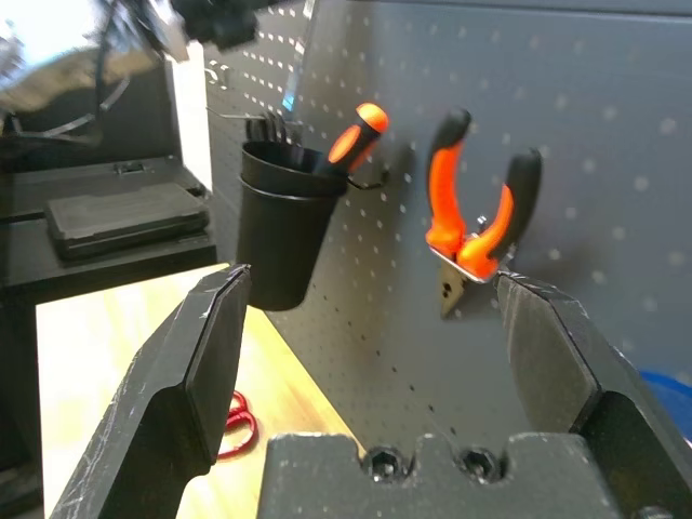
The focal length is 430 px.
Q: In this picture, how far from the camera is point (x=306, y=200)?
A: approx. 29.3 cm
Q: In this picture, how far from the camera is point (x=422, y=465)?
A: approx. 6.0 cm
Q: In this picture, how far from the camera is point (x=671, y=44)?
A: approx. 17.0 cm
